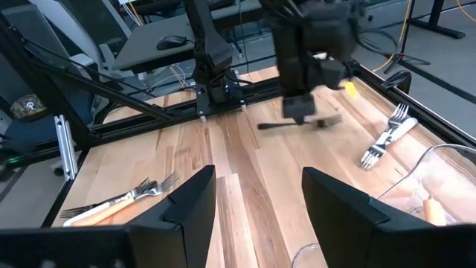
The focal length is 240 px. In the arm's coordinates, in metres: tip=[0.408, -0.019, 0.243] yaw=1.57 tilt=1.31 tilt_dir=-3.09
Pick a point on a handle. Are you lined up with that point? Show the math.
Handle: at (93, 219)
Going straight down, the gripper lands: below the picture
Offset right in the picture ≈ -0.331 m
Offset up in the picture ≈ 0.179 m
Picture right, in the arm's axes = (cos(yaw), sin(yaw)) = (cos(1.57), sin(1.57)) = (0.001, 1.000)
Picture up, in the arm's axes = (-sin(yaw), cos(yaw)) = (-1.000, 0.001)
Move = offset right × picture right + offset up × picture up = -0.331 × (0.001, 1.000) + 0.179 × (-1.000, 0.001) = (-0.179, -0.331) m
New position = tip + move = (0.408, -0.019) + (-0.179, -0.331) = (0.229, -0.350) m
Length of the move = √((-0.179)² + (-0.331)²) = 0.376 m
Lined up (within 0.02 m)? 0.376 ≥ 0.02, so no
